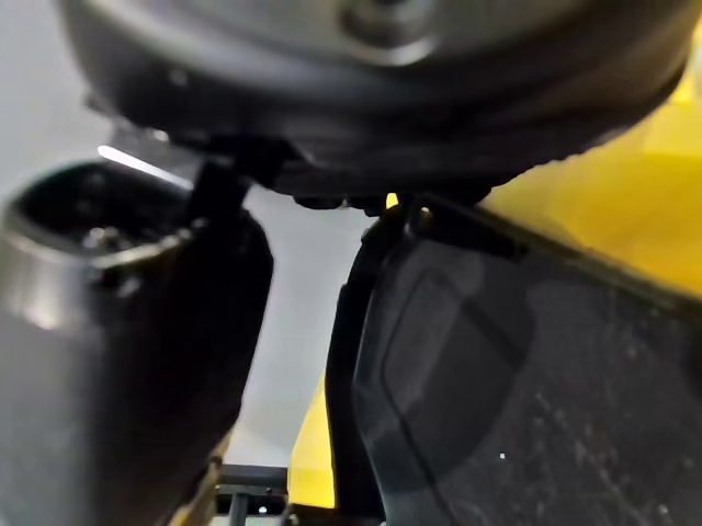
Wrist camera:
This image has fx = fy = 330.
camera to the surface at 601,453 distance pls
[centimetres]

6.6

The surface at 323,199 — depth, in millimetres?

121

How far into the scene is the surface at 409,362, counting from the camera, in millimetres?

144

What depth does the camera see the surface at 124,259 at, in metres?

0.041

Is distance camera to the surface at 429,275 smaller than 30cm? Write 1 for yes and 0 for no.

1

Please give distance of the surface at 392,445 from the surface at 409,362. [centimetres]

3.8

